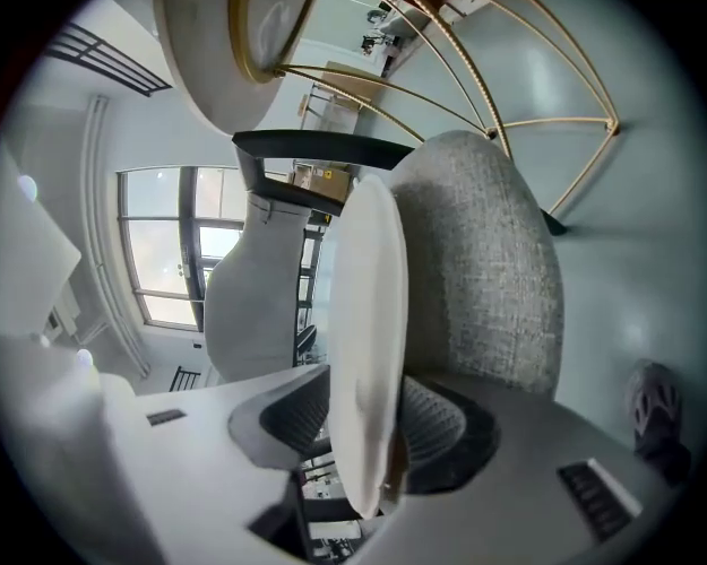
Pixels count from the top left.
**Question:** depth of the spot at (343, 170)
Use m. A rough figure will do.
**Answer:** From where the picture was taken, the spot at (343, 170) is about 2.1 metres away.

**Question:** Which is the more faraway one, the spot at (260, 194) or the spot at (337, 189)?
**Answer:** Ranking the spot at (260, 194) and the spot at (337, 189) by depth, the farther comes out as the spot at (337, 189).

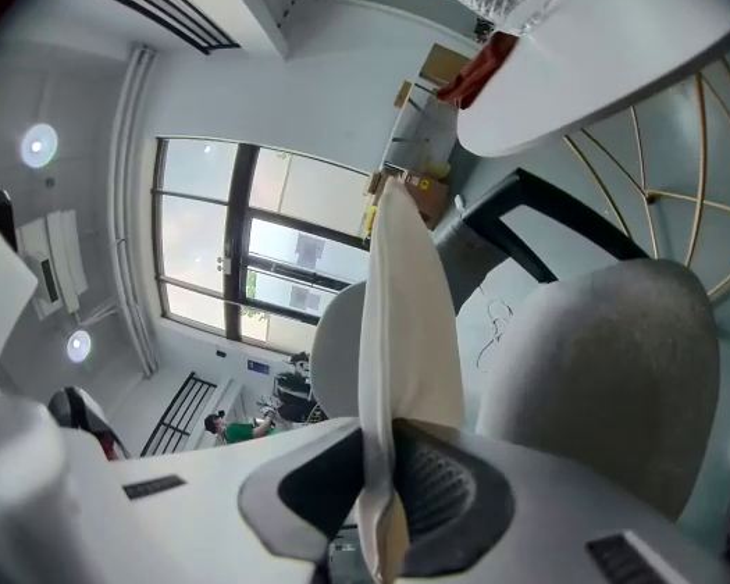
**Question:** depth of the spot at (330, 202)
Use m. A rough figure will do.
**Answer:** From where the picture was taken, the spot at (330, 202) is about 2.9 metres away.

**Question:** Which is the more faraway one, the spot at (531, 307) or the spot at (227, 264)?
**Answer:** Ranking the spot at (531, 307) and the spot at (227, 264) by depth, the farther comes out as the spot at (227, 264).

